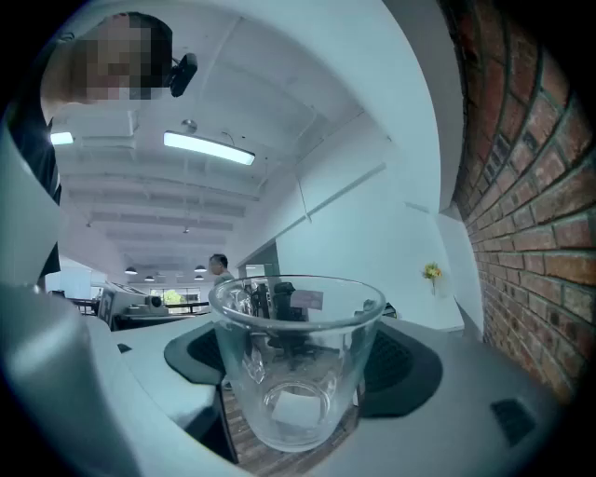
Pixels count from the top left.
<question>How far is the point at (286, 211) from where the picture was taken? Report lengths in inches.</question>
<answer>The point at (286, 211) sits about 97.5in away.</answer>
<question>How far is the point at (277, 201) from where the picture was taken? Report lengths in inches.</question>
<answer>The point at (277, 201) sits about 107.0in away.</answer>
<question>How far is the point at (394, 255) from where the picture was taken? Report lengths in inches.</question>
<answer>The point at (394, 255) sits about 47.0in away.</answer>
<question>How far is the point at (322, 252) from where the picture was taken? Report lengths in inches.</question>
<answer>The point at (322, 252) sits about 74.1in away.</answer>
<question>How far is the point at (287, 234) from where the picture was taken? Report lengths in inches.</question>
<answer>The point at (287, 234) sits about 99.5in away.</answer>
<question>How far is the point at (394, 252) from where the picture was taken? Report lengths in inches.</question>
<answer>The point at (394, 252) sits about 47.1in away.</answer>
